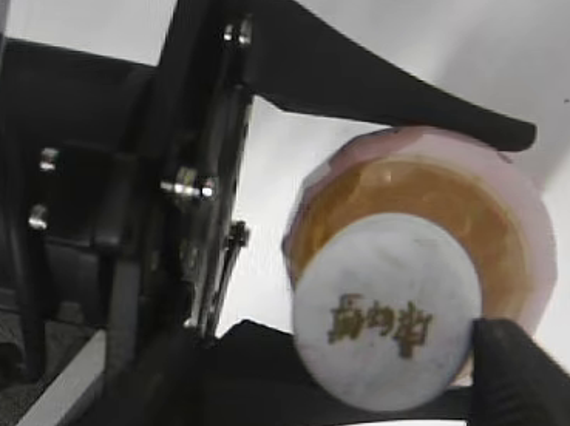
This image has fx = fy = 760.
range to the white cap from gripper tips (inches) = 0.6
